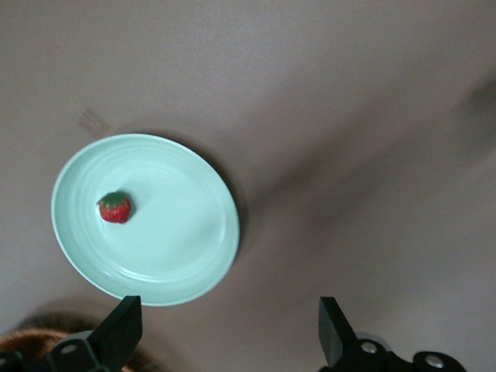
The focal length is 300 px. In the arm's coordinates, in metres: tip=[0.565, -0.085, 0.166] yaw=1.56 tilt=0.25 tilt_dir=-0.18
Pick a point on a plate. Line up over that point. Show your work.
Plate: pixel (146, 219)
Where the gripper would land: (247, 193)
Error right in the image ~ -0.113 m
Error up in the image ~ -0.027 m
Image right, in the arm's axes = (cos(yaw), sin(yaw)) = (cos(1.56), sin(1.56)) = (0.011, 1.000)
Image up, in the arm's axes = (-sin(yaw), cos(yaw)) = (-1.000, 0.011)
Move = error right * image right + error up * image up = -0.113 * (0.011, 1.000) + (-0.027) * (-1.000, 0.011) = (0.026, -0.113) m
New position = tip + move = (0.565, -0.085) + (0.026, -0.113) = (0.591, -0.198) m
Length of the move = sqrt(0.026**2 + (-0.113)**2) = 0.116 m
Already lined up (within 0.02 m)? 0.116 >= 0.02, so no
